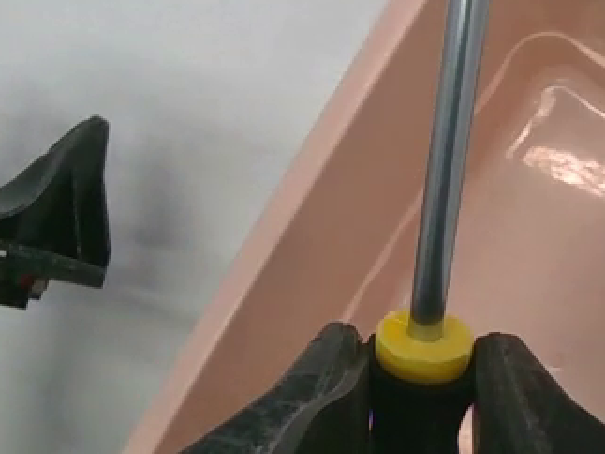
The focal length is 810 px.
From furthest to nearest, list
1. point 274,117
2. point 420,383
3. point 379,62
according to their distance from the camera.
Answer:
point 274,117, point 379,62, point 420,383

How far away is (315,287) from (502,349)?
0.681 ft

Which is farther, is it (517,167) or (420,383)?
(517,167)

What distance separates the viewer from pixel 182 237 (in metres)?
0.460

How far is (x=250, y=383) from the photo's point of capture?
329mm

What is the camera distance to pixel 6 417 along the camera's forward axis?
0.510 metres

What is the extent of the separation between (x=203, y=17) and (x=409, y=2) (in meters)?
0.229

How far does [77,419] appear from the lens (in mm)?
489

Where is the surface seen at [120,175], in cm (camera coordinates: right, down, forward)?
(-9.9, -2.9, 47.6)

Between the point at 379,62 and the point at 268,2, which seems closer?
the point at 379,62

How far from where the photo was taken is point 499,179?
1.256 feet

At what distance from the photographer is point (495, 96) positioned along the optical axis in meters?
0.375

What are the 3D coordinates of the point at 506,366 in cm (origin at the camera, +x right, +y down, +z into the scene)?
(2.9, 2.0, 11.2)

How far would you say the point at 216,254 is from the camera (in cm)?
45.1

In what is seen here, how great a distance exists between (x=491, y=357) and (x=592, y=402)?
0.278 metres

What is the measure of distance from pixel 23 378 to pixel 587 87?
0.361 m

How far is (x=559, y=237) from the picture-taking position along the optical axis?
37.1cm

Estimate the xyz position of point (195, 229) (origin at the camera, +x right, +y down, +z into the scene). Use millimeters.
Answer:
(-56, 2, 456)

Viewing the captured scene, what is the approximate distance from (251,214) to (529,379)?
343 millimetres

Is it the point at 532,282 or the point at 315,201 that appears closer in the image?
the point at 315,201

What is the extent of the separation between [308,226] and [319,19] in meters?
0.176

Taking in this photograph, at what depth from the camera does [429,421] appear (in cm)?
13.0

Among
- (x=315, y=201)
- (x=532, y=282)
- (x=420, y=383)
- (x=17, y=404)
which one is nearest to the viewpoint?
(x=420, y=383)
